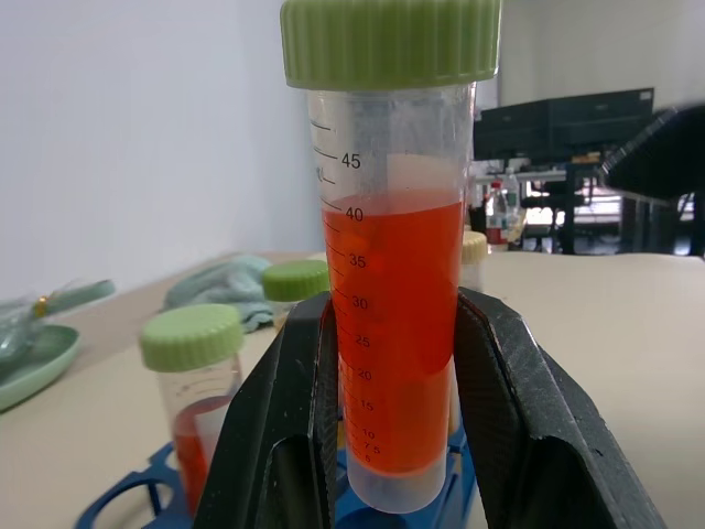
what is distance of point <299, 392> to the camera approximately 6.4 cm
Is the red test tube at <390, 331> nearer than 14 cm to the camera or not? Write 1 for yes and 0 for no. 1
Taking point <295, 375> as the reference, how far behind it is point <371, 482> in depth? approximately 3.6 cm
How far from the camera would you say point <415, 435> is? approximately 9.6 cm
